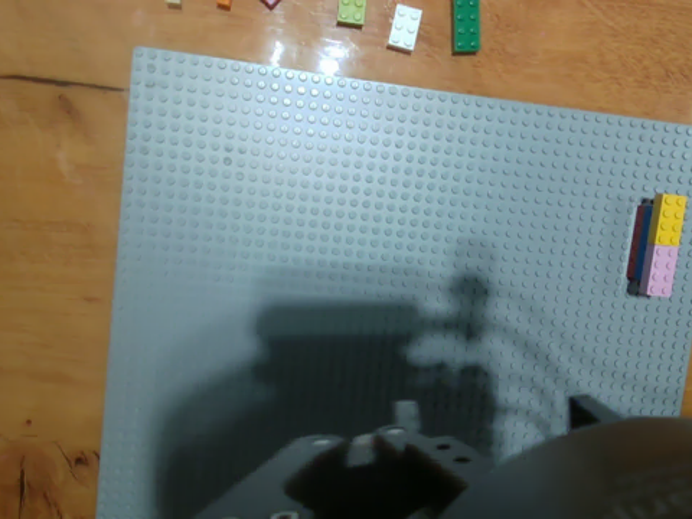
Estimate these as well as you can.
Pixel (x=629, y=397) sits 17.3 in from the camera.
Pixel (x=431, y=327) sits 16.6 in from the camera.
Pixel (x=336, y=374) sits 16.5 in from the camera.
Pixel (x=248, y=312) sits 16.2 in from the camera.
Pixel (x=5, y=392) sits 16.1 in from the camera.
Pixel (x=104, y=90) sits 15.5 in from the camera.
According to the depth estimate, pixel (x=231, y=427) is 16.5 in from the camera.
